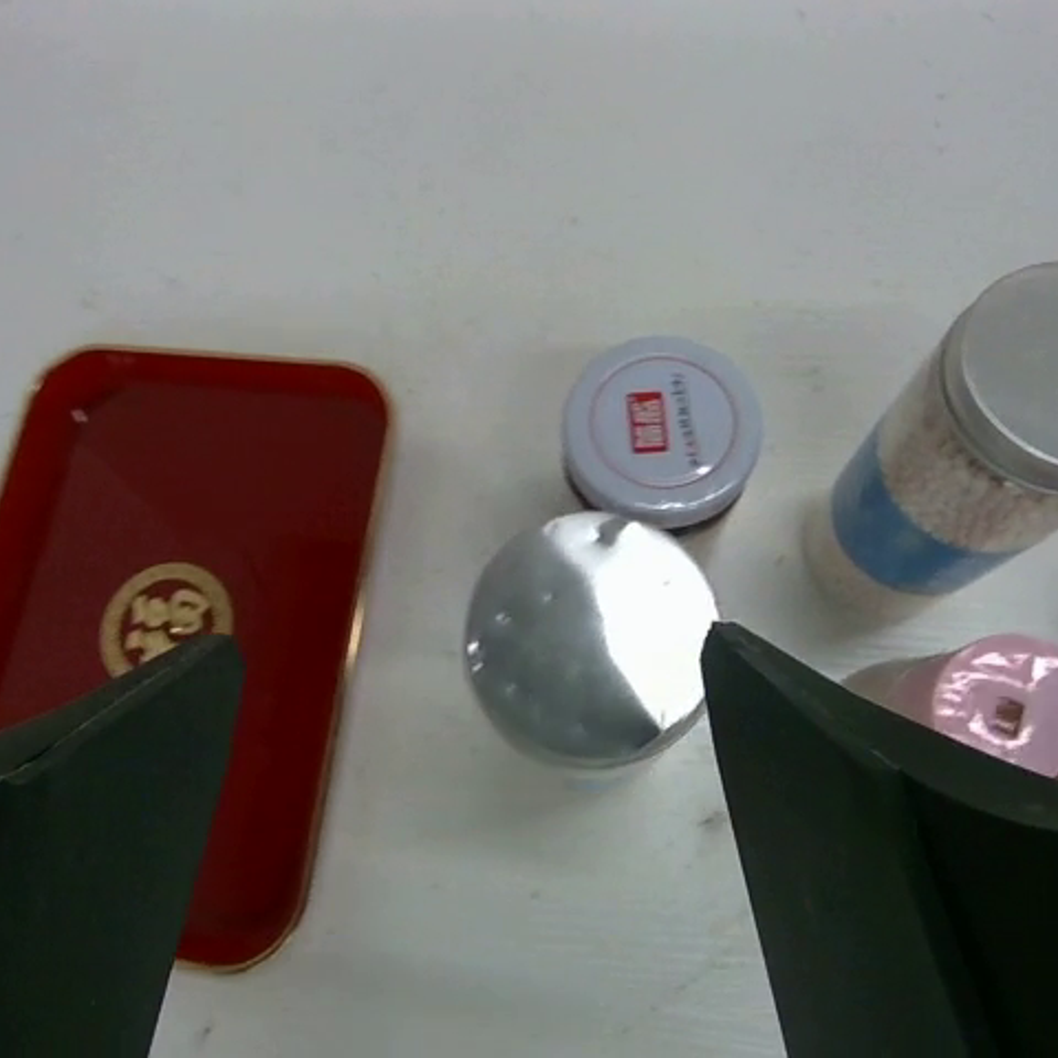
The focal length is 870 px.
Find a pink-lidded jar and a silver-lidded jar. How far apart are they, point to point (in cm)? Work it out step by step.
Pink-lidded jar: pixel (1010, 695), depth ≈ 22.0 cm
Silver-lidded jar: pixel (594, 611), depth ≈ 19.3 cm
Gap in the image plane ≈ 11.3 cm
Depth gap = 22.0 - 19.3 = 2.7 cm
Distance = sqrt(gap in the image plane^2 + depth gap^2) = sqrt(11.3^2 + 2.7^2) = 11.6 cm
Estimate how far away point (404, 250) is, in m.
0.411
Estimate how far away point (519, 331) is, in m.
0.391
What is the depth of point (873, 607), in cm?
32.2
